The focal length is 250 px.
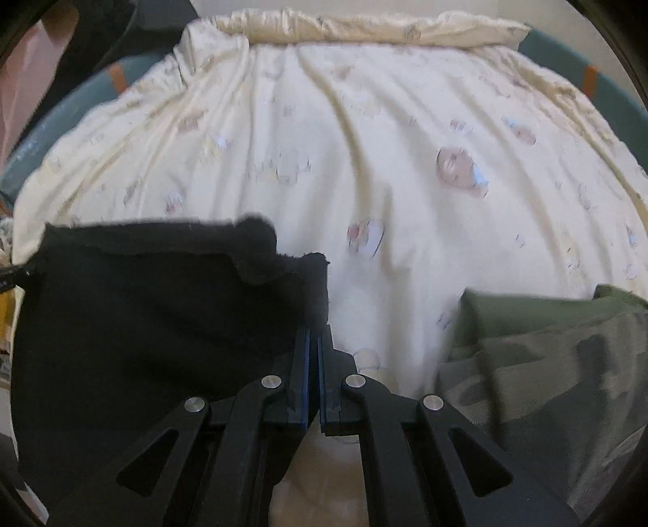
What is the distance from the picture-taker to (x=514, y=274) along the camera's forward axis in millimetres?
131

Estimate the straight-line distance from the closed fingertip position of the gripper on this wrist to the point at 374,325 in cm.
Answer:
3.5

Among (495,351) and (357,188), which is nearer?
(495,351)

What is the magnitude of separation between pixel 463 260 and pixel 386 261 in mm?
53

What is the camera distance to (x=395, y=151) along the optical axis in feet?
0.633

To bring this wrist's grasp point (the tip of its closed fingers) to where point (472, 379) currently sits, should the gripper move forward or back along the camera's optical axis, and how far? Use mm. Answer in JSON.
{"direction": "back", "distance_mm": 50}

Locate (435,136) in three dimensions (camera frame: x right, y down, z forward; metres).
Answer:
(0.116, -0.128, 0.195)

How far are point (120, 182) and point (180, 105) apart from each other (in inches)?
8.69

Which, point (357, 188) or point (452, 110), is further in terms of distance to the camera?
point (452, 110)

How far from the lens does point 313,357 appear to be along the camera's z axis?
9.9 centimetres

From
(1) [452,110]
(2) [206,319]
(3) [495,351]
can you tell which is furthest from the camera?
(1) [452,110]

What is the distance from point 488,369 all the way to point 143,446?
12.1cm

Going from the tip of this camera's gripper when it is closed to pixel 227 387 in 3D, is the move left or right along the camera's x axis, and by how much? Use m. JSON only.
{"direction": "left", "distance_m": 0.052}

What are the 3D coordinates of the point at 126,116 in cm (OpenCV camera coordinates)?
(-40.5, -32.9, 34.5)

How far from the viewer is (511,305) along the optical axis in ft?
0.331

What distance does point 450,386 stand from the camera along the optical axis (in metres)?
0.083

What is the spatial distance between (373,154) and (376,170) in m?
0.021

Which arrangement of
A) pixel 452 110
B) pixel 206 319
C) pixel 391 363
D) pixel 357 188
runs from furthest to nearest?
pixel 452 110 → pixel 357 188 → pixel 206 319 → pixel 391 363

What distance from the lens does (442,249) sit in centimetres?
14.8

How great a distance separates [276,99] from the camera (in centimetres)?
28.2

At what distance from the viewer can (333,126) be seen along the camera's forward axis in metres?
0.227

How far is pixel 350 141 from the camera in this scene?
21.0 centimetres

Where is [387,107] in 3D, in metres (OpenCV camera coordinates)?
(0.082, -0.183, 0.231)

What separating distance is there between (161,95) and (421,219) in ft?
2.052

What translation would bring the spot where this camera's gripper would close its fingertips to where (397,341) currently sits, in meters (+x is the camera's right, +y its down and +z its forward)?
(0.045, 0.003, 0.001)

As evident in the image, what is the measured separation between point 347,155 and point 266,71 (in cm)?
34.1

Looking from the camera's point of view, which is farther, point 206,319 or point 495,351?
point 206,319
